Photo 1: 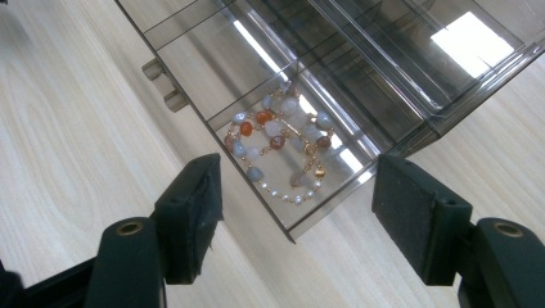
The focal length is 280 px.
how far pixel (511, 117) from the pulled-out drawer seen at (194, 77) 0.290 m
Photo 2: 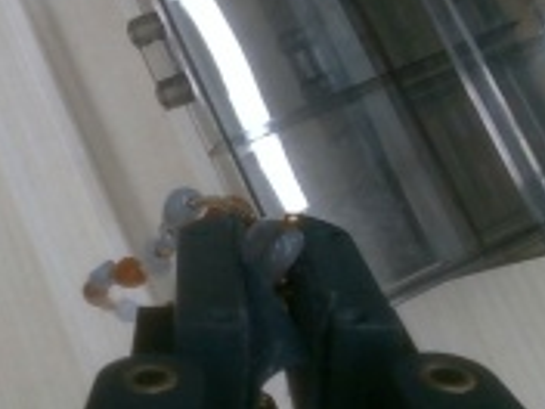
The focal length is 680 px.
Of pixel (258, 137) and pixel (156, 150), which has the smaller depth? Pixel (258, 137)
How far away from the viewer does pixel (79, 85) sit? 0.308 m
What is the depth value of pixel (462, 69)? 0.247 m
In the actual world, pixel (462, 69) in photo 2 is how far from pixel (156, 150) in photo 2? 0.139 m
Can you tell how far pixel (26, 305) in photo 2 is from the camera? 0.277 m
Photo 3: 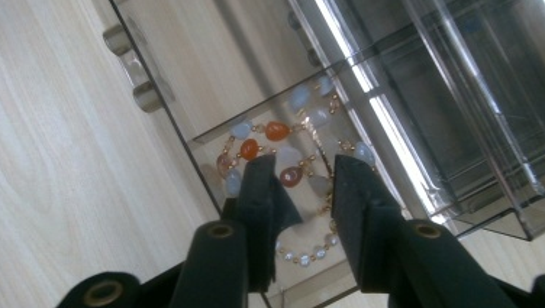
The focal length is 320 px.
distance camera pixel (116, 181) 0.199 m
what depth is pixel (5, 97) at 0.200 m
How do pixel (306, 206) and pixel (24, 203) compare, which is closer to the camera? Pixel (306, 206)
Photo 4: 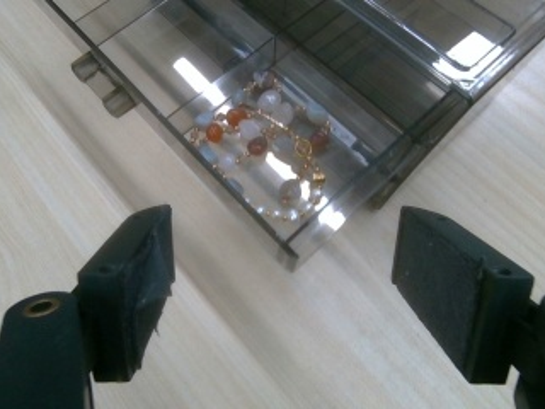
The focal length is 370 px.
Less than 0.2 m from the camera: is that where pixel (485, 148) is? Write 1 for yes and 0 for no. 0
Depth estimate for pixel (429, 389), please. 0.197 m
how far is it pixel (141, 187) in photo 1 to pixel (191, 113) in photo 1 0.074 m
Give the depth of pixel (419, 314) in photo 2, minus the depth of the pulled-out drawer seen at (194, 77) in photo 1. 0.086 m
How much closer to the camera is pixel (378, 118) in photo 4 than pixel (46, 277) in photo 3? 0.026 m
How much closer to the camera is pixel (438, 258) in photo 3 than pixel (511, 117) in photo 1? 0.193 m
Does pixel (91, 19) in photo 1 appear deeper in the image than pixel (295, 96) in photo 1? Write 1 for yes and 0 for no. 1
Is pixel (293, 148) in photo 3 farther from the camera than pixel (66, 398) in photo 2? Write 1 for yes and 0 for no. 0
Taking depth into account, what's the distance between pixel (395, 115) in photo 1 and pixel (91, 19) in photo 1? 0.289 m
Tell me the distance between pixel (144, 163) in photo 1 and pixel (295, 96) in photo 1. 0.140 m
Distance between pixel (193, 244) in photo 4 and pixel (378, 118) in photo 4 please 0.122 m
